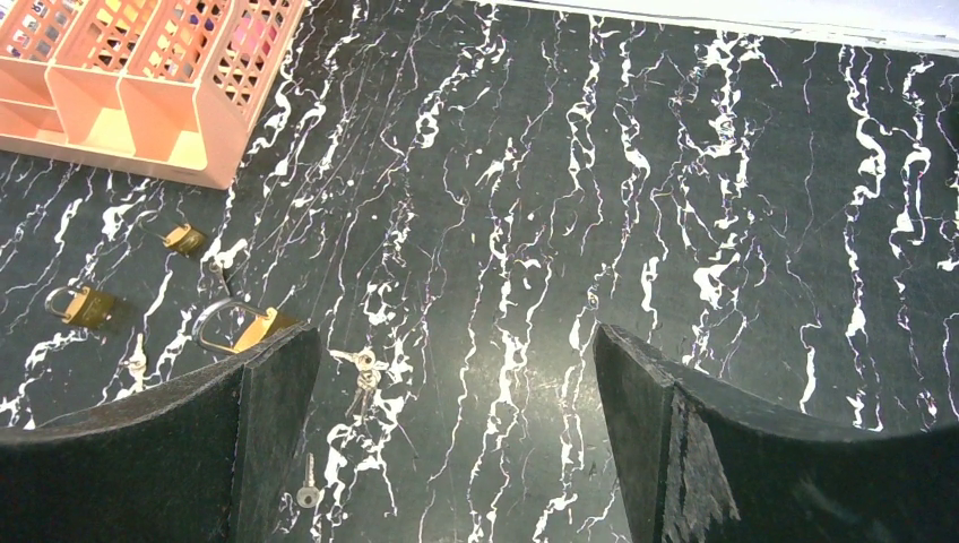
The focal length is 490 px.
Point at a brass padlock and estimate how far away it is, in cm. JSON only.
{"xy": [91, 302], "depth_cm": 46.2}
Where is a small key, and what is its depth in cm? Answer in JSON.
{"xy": [308, 497], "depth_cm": 41.5}
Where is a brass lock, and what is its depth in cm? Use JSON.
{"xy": [184, 238], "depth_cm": 47.8}
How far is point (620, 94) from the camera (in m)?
0.511
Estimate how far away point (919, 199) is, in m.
0.449
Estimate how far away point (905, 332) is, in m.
0.415
